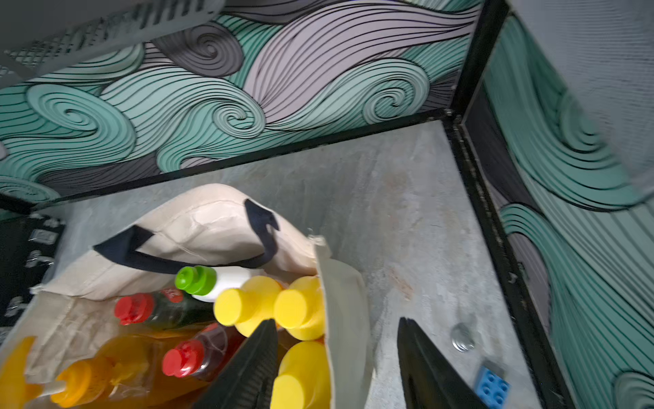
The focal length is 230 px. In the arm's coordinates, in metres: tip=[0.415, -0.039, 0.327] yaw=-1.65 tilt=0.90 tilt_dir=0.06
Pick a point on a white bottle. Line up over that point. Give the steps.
White bottle: pixel (203, 282)
Going straight down, the gripper lands at: (367, 319)
Offset right in the picture ≈ -0.163 m
Offset up in the picture ≈ 0.034 m
Picture right, in the arm's axes = (cos(yaw), sin(yaw)) = (cos(-1.65), sin(-1.65)) = (-0.079, -0.997)
Picture up, in the arm's axes = (-sin(yaw), cos(yaw)) = (0.997, -0.079)
Move = offset right × picture right + offset up × picture up = -0.163 × (-0.079, -0.997) + 0.034 × (0.997, -0.079) = (0.047, 0.160) m
New position = tip + move = (0.415, -0.039) + (0.047, 0.160) = (0.462, 0.121) m
Length of the move = √(0.047² + 0.160²) = 0.167 m
Lined up before the move (within 0.02 m)? 0.167 ≥ 0.02, so no
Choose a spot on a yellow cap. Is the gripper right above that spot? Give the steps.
Yellow cap: pixel (300, 301)
Going straight down, the gripper lands at: (367, 319)
Offset right in the picture ≈ -0.041 m
Offset up in the picture ≈ 0.015 m
Picture right, in the arm's axes = (cos(yaw), sin(yaw)) = (cos(-1.65), sin(-1.65)) = (-0.079, -0.997)
Picture up, in the arm's axes = (-sin(yaw), cos(yaw)) = (0.997, -0.079)
Move = offset right × picture right + offset up × picture up = -0.041 × (-0.079, -0.997) + 0.015 × (0.997, -0.079) = (0.018, 0.040) m
New position = tip + move = (0.415, -0.039) + (0.018, 0.040) = (0.433, 0.001) m
Length of the move = √(0.018² + 0.040²) = 0.044 m
Lined up (within 0.02 m)? 0.044 ≥ 0.02, so no
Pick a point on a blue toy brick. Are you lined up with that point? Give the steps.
Blue toy brick: pixel (491, 388)
Going straight down, the gripper lands at: (367, 319)
Offset right in the picture ≈ 0.164 m
Offset up in the picture ≈ -0.076 m
Picture right, in the arm's axes = (cos(yaw), sin(yaw)) = (cos(-1.65), sin(-1.65)) = (-0.079, -0.997)
Picture up, in the arm's axes = (-sin(yaw), cos(yaw)) = (0.997, -0.079)
Move = offset right × picture right + offset up × picture up = 0.164 × (-0.079, -0.997) + (-0.076) × (0.997, -0.079) = (-0.089, -0.158) m
New position = tip + move = (0.415, -0.039) + (-0.089, -0.158) = (0.326, -0.197) m
Length of the move = √((-0.089)² + (-0.158)²) = 0.181 m
Lined up (within 0.02 m)? 0.181 ≥ 0.02, so no
